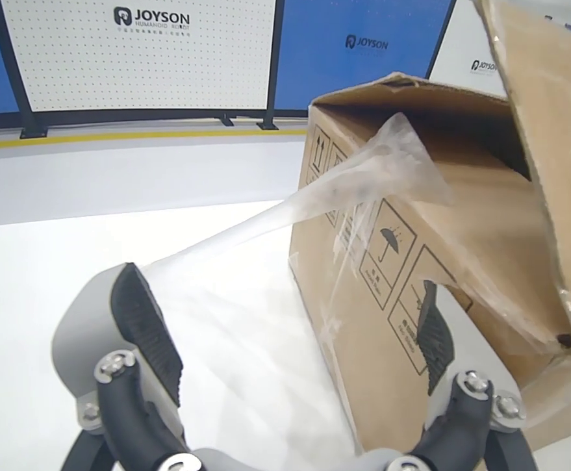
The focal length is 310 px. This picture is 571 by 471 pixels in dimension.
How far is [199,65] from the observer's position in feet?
6.872

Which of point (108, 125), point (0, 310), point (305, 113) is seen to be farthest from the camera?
point (305, 113)

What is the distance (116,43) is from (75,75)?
0.963ft

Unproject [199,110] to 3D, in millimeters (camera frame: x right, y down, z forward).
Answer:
(-597, -865, 2258)

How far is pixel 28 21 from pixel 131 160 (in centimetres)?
81.2

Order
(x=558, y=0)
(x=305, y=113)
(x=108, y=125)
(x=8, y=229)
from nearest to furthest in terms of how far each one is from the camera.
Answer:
(x=8, y=229)
(x=108, y=125)
(x=305, y=113)
(x=558, y=0)

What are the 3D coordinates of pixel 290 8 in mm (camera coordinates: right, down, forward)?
(30, -1463, 2122)

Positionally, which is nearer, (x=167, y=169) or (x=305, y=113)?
(x=167, y=169)

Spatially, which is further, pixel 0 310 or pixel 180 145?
pixel 180 145

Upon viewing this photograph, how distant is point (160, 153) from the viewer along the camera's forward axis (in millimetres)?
1918

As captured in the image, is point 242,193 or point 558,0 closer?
point 242,193

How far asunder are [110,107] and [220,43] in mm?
797

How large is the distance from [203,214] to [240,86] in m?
2.150

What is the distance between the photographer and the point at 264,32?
2144 mm

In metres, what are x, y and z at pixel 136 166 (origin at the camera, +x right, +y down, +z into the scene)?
(-0.818, -0.377, 1.758)

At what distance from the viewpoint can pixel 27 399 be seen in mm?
199

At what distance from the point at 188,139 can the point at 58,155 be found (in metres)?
0.743

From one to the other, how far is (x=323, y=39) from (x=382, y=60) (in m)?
0.571

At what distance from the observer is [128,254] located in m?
0.323

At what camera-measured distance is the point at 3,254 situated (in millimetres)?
300

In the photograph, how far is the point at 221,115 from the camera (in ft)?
7.738

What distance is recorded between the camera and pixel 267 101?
2423 mm

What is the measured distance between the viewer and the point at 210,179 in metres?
1.754
